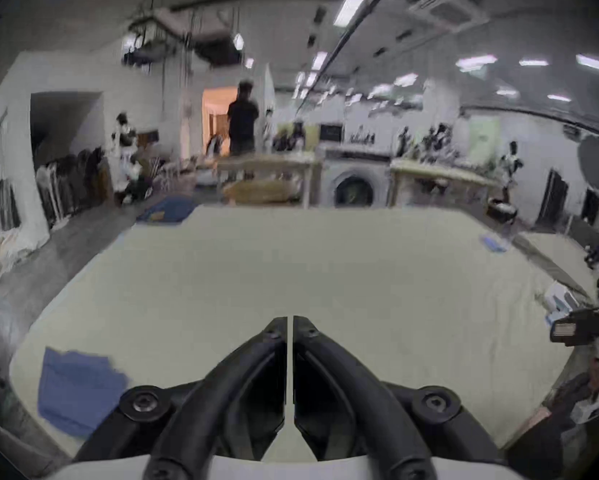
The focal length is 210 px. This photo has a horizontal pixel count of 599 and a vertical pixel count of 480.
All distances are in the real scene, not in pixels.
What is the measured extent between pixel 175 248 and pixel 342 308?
0.575 m

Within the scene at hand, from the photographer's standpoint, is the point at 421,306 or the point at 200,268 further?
the point at 200,268

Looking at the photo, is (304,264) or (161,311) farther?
(304,264)

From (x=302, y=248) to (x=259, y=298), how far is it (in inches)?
10.46

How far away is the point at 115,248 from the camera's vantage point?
58.5 centimetres

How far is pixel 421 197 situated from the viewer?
3.684 m

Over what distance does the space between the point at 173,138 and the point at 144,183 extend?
2768 mm

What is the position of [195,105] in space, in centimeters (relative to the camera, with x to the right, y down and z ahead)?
(-306.0, -398.4, 475.4)

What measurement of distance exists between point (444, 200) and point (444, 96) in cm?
399.2

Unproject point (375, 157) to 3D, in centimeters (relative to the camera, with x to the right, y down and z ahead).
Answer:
(60.0, -63.7, 145.9)

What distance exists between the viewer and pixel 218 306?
0.441 metres

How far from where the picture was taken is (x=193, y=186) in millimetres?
3606

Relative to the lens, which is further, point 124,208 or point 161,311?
point 124,208

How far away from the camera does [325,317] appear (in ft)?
1.432

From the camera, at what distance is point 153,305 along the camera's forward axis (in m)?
0.405

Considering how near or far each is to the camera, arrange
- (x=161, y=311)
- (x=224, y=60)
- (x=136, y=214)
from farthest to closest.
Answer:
(x=224, y=60) > (x=136, y=214) > (x=161, y=311)

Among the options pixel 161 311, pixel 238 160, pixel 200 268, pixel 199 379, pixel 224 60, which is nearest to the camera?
pixel 199 379

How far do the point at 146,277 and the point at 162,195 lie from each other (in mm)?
3310

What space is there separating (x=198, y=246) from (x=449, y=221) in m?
1.278

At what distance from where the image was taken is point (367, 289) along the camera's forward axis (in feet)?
1.718

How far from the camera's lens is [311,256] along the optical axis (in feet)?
2.153

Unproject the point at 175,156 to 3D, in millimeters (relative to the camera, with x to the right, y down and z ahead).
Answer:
(-3461, -2327, 4779)

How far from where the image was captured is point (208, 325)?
39.0cm
